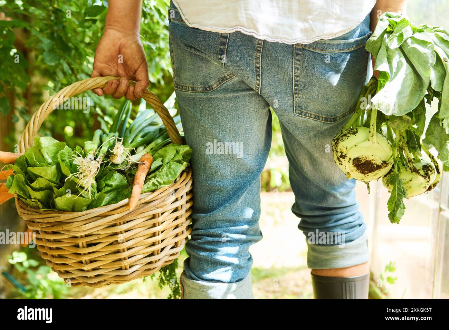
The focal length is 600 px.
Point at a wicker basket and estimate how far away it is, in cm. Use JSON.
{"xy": [114, 224], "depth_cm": 109.1}
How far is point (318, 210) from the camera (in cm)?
133.0
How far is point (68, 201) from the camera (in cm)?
106.4
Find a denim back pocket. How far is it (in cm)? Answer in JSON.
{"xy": [330, 75], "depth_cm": 109.8}
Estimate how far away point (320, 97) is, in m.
1.111
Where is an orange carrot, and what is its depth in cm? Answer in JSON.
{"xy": [140, 179], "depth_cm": 110.6}
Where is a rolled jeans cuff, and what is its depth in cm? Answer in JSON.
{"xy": [215, 289], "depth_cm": 116.8}
